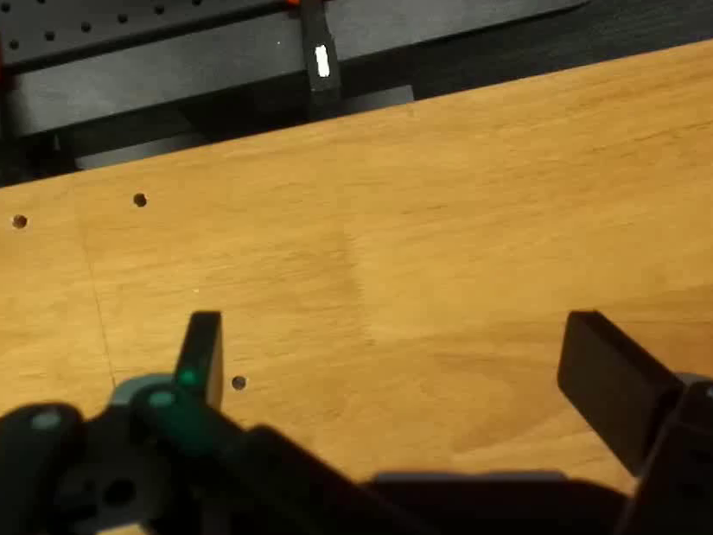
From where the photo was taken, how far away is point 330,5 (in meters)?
0.432

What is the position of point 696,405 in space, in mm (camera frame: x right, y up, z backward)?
(60, -25, -122)

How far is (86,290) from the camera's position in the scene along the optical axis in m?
0.388

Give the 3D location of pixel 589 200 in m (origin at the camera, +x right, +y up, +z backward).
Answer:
(0.138, 0.040, -0.397)

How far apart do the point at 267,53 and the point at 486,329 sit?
233 mm

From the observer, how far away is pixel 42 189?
1.263 feet

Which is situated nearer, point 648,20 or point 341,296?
point 341,296

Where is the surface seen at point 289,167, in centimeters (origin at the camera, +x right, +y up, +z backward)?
(-4.2, 6.2, -39.0)

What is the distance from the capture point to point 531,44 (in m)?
1.182

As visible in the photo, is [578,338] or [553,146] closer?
[578,338]

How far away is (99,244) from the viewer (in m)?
0.387

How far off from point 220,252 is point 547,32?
98.9cm

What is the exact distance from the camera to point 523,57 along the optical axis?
1181 millimetres

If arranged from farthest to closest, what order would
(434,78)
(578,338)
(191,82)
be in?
(434,78) → (191,82) → (578,338)

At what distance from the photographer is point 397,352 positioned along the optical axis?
39.7cm

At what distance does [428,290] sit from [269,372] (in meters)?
0.111

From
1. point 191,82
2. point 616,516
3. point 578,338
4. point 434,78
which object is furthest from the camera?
point 434,78

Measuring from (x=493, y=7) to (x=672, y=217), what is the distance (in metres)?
0.177

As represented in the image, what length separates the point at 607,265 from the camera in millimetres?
399

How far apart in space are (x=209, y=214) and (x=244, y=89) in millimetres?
107

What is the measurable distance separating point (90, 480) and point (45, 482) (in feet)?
0.055

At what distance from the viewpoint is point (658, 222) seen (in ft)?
1.309

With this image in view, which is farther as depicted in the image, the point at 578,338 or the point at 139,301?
the point at 139,301
